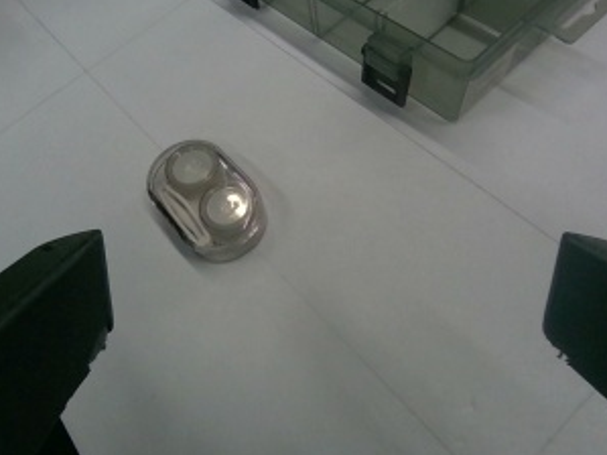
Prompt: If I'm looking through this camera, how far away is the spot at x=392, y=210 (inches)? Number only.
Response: 8.0

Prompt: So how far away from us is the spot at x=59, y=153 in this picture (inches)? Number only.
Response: 9.7

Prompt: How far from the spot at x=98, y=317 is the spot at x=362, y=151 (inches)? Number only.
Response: 6.4

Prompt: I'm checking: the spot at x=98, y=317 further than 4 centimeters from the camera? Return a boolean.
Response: true

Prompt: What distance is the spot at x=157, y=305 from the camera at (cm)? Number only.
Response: 19.8

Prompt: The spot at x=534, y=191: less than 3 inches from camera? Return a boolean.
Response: false

